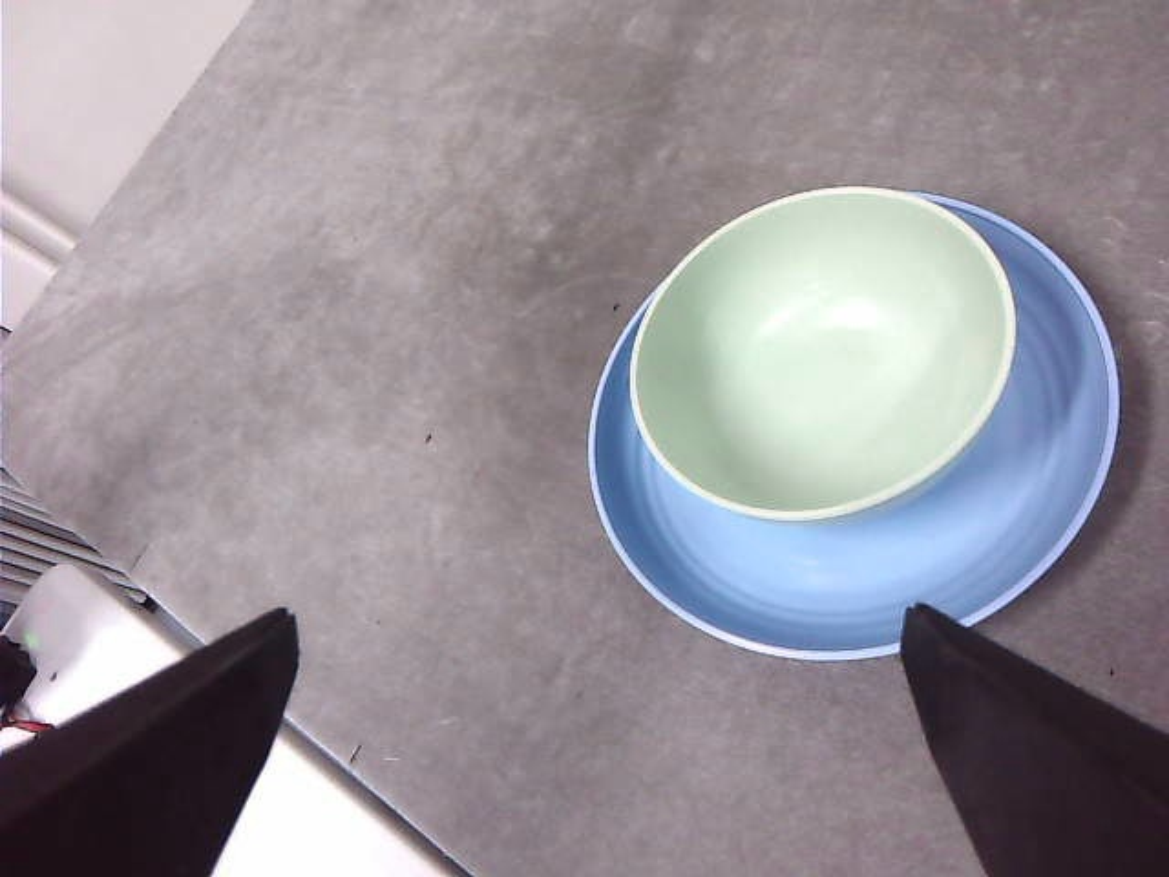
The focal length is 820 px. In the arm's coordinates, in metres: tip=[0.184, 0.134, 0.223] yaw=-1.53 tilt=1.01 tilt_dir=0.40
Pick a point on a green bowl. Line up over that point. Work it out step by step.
Green bowl: pixel (822, 353)
Where the gripper would land: (884, 807)
Offset right in the picture ~ 0.005 m, after correcting for the viewing angle (in raw pixels, the point is left of the landing spot)
Offset up in the picture ~ 0.180 m
Picture right, in the arm's axes = (cos(yaw), sin(yaw)) = (cos(-1.53), sin(-1.53)) = (0.041, -0.999)
Picture up, in the arm's axes = (-sin(yaw), cos(yaw)) = (0.999, 0.041)
Move = offset right * picture right + offset up * picture up = 0.005 * (0.041, -0.999) + 0.180 * (0.999, 0.041) = (0.180, 0.002) m
New position = tip + move = (0.184, 0.134) + (0.180, 0.002) = (0.364, 0.136) m
Length of the move = sqrt(0.180**2 + 0.002**2) = 0.180 m
Lined up before the move (within 0.02 m)? 0.180 >= 0.02, so no
